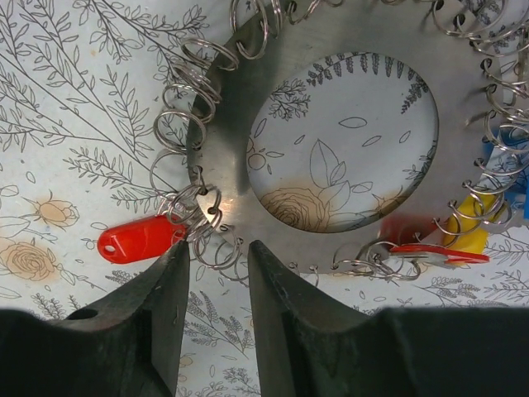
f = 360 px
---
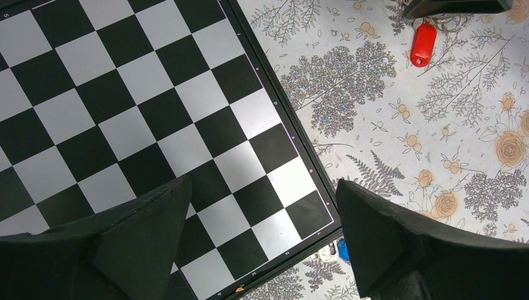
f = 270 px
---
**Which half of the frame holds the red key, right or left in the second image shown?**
right

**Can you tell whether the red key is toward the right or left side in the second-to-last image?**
left

